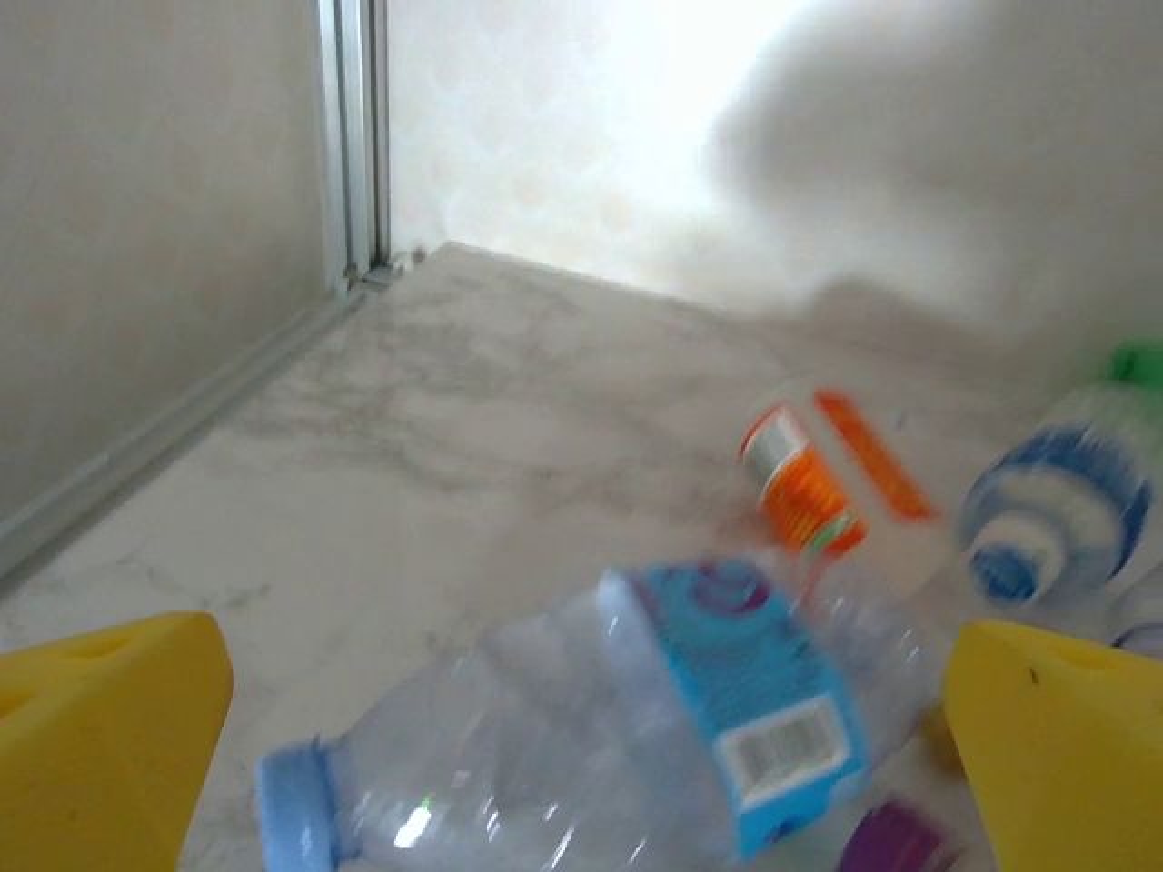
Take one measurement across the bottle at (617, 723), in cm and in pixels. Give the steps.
True span ≈ 19.8 cm
Edges: (261, 762), (922, 690)
Span in the image = sqrt((922 - 261)^2 + (762 - 690)^2) = 665 px
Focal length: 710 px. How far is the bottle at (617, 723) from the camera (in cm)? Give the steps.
Depth = focal length * true span / span in the image = 710 * 19.8 / 665 = 21.1 cm
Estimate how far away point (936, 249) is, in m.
0.443
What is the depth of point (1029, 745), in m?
0.078
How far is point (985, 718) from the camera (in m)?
0.086
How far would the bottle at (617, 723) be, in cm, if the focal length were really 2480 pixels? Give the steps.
Depth = focal length * true span / span in the image = 2480 * 19.8 / 665 = 73.8 cm
